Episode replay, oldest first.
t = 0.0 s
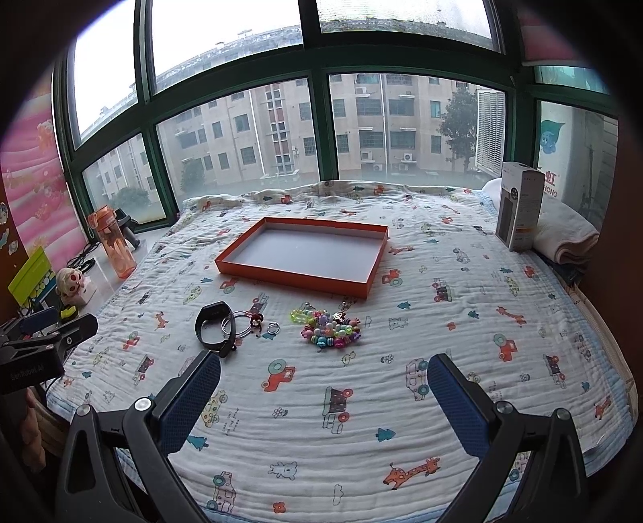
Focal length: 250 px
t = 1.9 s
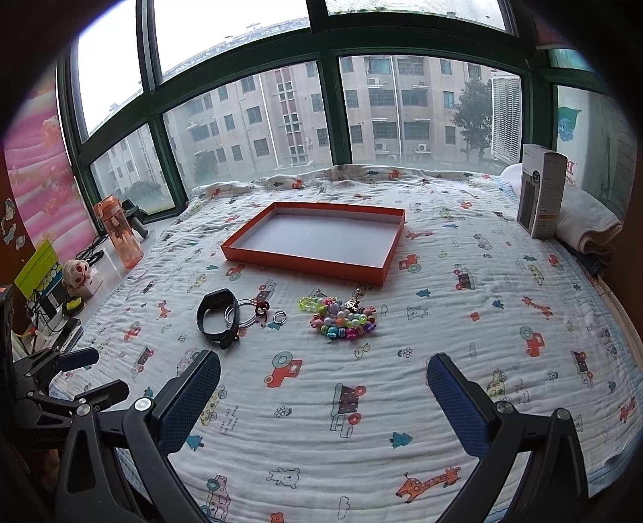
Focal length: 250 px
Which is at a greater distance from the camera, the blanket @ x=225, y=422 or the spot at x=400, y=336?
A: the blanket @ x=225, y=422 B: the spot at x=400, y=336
B: the spot at x=400, y=336
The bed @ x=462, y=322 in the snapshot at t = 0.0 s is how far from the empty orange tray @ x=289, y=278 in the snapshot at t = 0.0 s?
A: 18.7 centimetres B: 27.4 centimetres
B: 27.4 centimetres
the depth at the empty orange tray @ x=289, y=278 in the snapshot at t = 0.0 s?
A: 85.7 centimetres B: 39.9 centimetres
B: 39.9 centimetres
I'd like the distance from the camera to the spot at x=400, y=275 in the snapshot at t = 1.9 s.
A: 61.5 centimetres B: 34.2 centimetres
B: 34.2 centimetres
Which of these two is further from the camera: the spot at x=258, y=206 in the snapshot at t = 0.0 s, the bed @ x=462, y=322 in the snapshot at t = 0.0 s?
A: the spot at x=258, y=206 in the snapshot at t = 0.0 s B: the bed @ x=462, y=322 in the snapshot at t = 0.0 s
A: the spot at x=258, y=206 in the snapshot at t = 0.0 s
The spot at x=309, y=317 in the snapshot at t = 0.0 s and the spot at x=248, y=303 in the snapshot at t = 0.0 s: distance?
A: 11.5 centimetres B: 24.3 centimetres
A: 11.5 centimetres
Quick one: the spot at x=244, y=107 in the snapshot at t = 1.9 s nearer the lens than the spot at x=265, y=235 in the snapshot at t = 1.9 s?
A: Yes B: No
B: No
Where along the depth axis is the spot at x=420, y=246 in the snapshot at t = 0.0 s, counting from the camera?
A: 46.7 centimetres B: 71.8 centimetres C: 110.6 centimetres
A: 46.7 centimetres
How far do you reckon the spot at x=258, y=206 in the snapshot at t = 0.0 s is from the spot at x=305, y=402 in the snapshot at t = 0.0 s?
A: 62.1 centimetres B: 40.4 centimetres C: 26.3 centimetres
A: 62.1 centimetres
